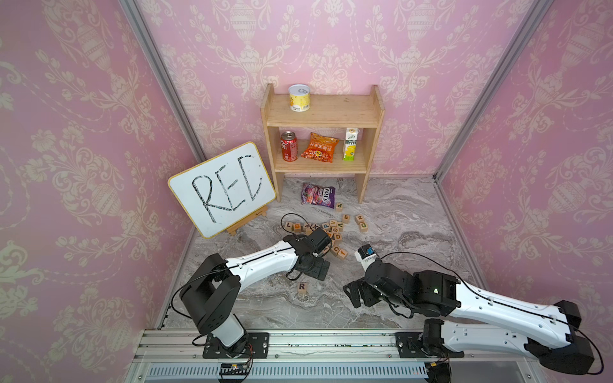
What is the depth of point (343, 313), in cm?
81.9
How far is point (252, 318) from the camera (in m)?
0.811
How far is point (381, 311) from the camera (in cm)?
82.0
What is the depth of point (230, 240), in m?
0.998
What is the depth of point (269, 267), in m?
0.533
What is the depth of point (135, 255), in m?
0.751
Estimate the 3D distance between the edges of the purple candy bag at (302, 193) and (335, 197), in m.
0.164
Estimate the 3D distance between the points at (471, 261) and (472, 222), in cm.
16.7
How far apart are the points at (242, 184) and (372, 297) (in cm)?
64.3
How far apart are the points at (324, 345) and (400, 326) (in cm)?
26.1
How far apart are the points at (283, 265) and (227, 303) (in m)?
0.158
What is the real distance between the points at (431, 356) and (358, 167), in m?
0.682
